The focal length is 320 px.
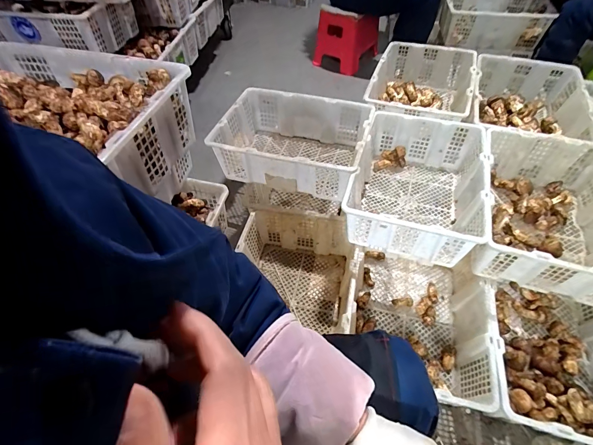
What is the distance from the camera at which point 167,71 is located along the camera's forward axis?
614mm

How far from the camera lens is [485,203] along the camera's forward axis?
31.26 inches

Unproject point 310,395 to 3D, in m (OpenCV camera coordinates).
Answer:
(0.014, 0.173, 0.316)

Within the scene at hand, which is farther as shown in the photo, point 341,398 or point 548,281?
point 548,281

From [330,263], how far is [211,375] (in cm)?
96.9

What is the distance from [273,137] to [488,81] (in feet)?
3.097

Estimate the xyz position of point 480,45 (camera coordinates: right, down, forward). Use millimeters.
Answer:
(887, -850, 1521)

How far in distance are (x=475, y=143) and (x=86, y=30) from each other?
135.9 centimetres

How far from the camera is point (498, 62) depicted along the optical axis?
127.8 centimetres

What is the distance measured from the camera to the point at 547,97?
1276 mm

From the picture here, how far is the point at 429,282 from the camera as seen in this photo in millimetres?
1022

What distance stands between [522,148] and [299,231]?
29.60 inches

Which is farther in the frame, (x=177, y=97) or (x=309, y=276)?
(x=309, y=276)

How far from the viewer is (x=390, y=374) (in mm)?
398

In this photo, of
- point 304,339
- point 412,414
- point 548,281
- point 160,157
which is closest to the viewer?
point 304,339

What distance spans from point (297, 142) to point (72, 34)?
2.887 ft

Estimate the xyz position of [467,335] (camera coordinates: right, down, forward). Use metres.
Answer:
(0.468, 0.310, 0.865)

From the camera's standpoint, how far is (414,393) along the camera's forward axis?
0.391m

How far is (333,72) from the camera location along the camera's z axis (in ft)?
5.940

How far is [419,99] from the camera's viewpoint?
1.344 metres

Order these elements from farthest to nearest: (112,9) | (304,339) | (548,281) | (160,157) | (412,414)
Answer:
(112,9)
(548,281)
(160,157)
(412,414)
(304,339)

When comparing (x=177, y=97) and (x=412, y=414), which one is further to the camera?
(x=177, y=97)

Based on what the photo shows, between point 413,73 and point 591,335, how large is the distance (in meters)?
1.170
